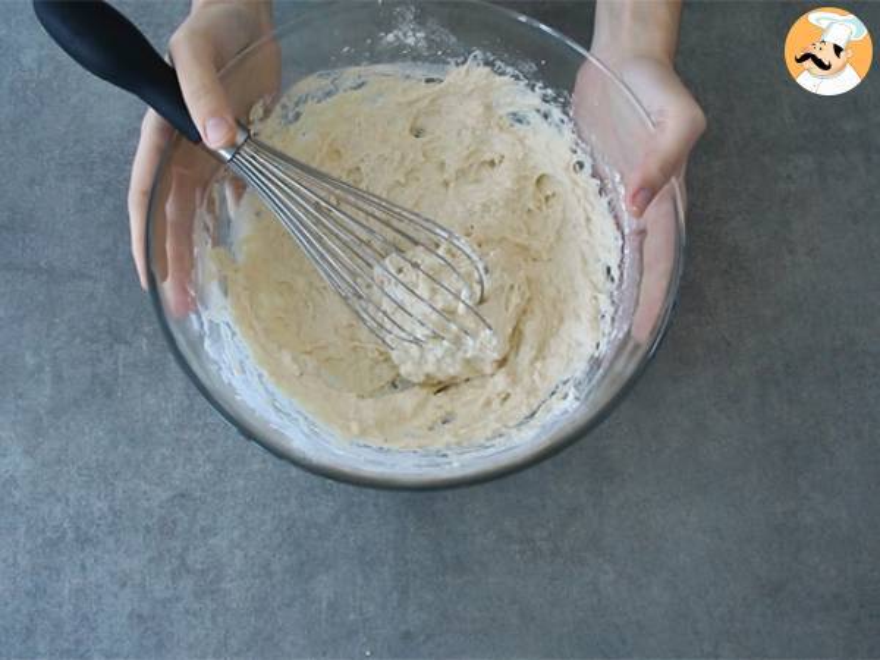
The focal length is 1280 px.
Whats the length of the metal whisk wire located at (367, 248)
15.0 cm.

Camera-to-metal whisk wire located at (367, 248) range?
61.1 cm.

